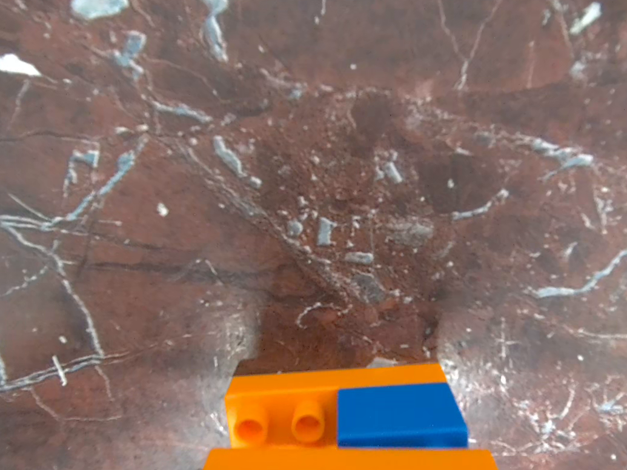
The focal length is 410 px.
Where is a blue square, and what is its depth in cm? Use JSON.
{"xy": [389, 417], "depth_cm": 10.5}
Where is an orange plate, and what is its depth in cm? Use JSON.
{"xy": [280, 407], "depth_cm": 11.4}
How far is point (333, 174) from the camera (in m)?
0.109
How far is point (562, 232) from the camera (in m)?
0.114
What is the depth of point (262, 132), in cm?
10.6
